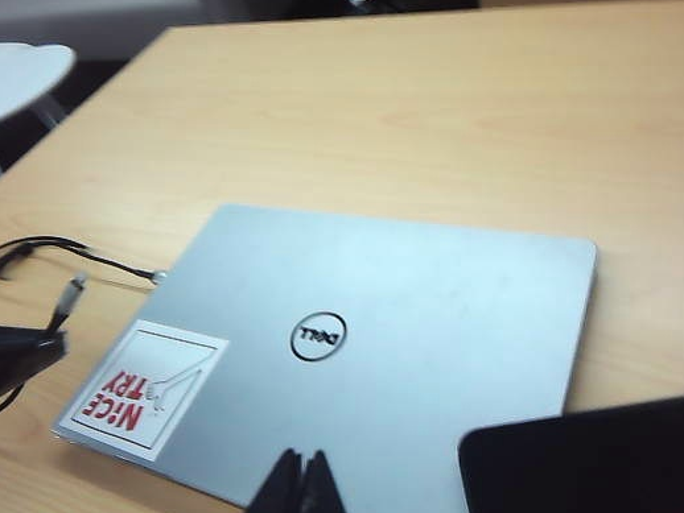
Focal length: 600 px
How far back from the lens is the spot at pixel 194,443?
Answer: 37.8 cm
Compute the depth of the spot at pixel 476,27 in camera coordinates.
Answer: 68.4 cm
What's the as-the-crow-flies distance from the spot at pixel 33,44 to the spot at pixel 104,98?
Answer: 190.7 cm
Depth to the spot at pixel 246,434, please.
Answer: 37.2 cm
